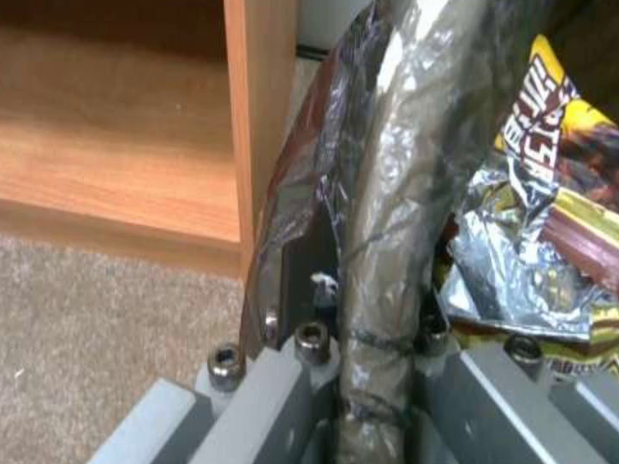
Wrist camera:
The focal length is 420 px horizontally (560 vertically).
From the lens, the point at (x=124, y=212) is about 37.9 cm away.
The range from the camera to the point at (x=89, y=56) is 47.6 cm.
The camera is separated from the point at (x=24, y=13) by 50.1 cm.
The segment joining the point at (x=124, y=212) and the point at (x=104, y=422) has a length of 14.1 cm.
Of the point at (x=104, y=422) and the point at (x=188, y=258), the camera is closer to the point at (x=104, y=422).
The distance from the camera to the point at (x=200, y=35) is 51.3 cm.
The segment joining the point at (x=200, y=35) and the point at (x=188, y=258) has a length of 22.2 cm.
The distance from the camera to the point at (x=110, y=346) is 39.0 cm.
